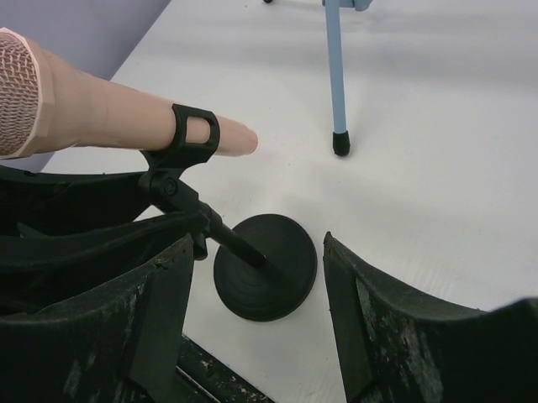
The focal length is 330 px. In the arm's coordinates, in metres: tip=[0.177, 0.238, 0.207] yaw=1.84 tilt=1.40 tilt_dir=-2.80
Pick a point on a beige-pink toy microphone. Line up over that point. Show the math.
Beige-pink toy microphone: pixel (56, 107)
Where the gripper would land: (341, 319)
Offset right in the picture ≈ -0.058 m
Offset up in the picture ≈ 0.042 m
Picture right, in the arm's axes = (cos(yaw), sin(yaw)) = (cos(1.84), sin(1.84)) = (-0.266, 0.964)
Picture up, in the arm's axes = (-sin(yaw), cos(yaw)) = (-0.964, -0.266)
Move = offset right × picture right + offset up × picture up = -0.058 × (-0.266, 0.964) + 0.042 × (-0.964, -0.266) = (-0.025, -0.067) m
New position = tip + move = (0.177, 0.238) + (-0.025, -0.067) = (0.152, 0.171) m
Distance to move = √((-0.025)² + (-0.067)²) = 0.072 m
Already lined up (within 0.02 m)? 0.072 ≥ 0.02, so no
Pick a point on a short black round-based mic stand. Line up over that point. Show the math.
Short black round-based mic stand: pixel (266, 259)
Where the gripper would land: (341, 319)
Offset right in the picture ≈ -0.068 m
Offset up in the picture ≈ 0.061 m
Picture right, in the arm's axes = (cos(yaw), sin(yaw)) = (cos(1.84), sin(1.84)) = (-0.266, 0.964)
Picture up, in the arm's axes = (-sin(yaw), cos(yaw)) = (-0.964, -0.266)
Move = offset right × picture right + offset up × picture up = -0.068 × (-0.266, 0.964) + 0.061 × (-0.964, -0.266) = (-0.041, -0.082) m
New position = tip + move = (0.177, 0.238) + (-0.041, -0.082) = (0.136, 0.156) m
Distance to move = √((-0.041)² + (-0.082)²) = 0.092 m
Already lined up (within 0.02 m)? 0.092 ≥ 0.02, so no
